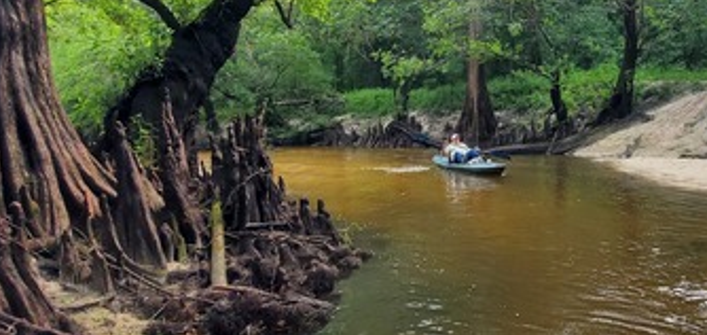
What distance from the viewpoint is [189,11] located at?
13.4 metres

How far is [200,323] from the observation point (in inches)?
232

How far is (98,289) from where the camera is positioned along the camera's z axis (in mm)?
6148

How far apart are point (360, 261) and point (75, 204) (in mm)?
3538

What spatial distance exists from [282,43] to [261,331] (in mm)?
24328

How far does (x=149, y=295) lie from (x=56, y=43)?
2042 centimetres

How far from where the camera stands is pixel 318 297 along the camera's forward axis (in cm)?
734

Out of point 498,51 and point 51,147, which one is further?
point 498,51

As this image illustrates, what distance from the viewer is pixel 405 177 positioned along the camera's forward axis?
18.1 m

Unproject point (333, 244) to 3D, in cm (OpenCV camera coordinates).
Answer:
(-26, 104, 910)

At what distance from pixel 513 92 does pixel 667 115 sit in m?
8.40

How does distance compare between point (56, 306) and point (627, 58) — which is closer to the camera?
point (56, 306)

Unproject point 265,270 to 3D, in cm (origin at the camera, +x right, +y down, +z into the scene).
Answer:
(-91, 107, 708)

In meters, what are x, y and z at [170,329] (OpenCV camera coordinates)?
(-1.53, 1.35, 5.74)

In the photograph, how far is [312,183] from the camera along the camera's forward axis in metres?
17.8

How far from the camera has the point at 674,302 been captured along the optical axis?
6681 millimetres

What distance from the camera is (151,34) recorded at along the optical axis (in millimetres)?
13606

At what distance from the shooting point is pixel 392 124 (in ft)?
95.4

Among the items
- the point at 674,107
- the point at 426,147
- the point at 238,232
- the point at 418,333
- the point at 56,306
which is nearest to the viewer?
the point at 56,306

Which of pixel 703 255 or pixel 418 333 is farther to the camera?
pixel 703 255

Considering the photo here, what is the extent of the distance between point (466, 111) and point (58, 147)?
1972 centimetres

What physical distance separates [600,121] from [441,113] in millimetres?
8926

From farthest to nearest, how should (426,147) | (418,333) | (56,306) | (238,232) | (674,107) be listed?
(426,147), (674,107), (238,232), (418,333), (56,306)
